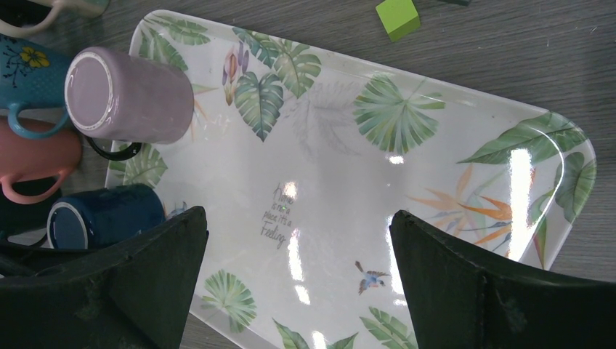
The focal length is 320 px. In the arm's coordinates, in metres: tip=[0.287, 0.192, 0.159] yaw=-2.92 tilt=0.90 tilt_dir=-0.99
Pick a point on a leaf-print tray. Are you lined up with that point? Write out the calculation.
Leaf-print tray: at (332, 139)
Where the gripper would land if it went straight down: (365, 191)
Gap right in the image: about -0.030 m
Gap up in the image: about 0.046 m
Image right, in the arm's axes = (cos(yaw), sin(yaw)) = (cos(-2.92), sin(-2.92)) = (-0.976, -0.220)
Image up, in the arm's axes = (-sin(yaw), cos(yaw)) = (0.220, -0.976)
Move = gap right * image right + gap up * image up = -0.030 * (-0.976, -0.220) + 0.046 * (0.220, -0.976) = (0.039, -0.038) m
Goal = tip + move = (0.287, 0.192) + (0.039, -0.038) = (0.326, 0.154) m
Length of the move = sqrt(0.039^2 + (-0.038)^2) = 0.054 m
Lined up (within 0.02 m)? 0.054 >= 0.02, so no
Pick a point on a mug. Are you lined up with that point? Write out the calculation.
Mug: at (46, 158)
Where the gripper would land if it went straight down: (365, 191)
Gap right in the image: about -0.389 m
Gap up in the image: about 0.032 m
Image right, in the arm's axes = (cos(yaw), sin(yaw)) = (cos(-2.92), sin(-2.92)) = (-0.976, -0.220)
Image up, in the arm's axes = (-sin(yaw), cos(yaw)) = (0.220, -0.976)
Move = gap right * image right + gap up * image up = -0.389 * (-0.976, -0.220) + 0.032 * (0.220, -0.976) = (0.387, 0.054) m
Goal = tip + move = (0.287, 0.192) + (0.387, 0.054) = (0.674, 0.246) m
Length of the move = sqrt(0.387^2 + 0.054^2) = 0.391 m
Lined up (within 0.02 m)? 0.391 >= 0.02, so no
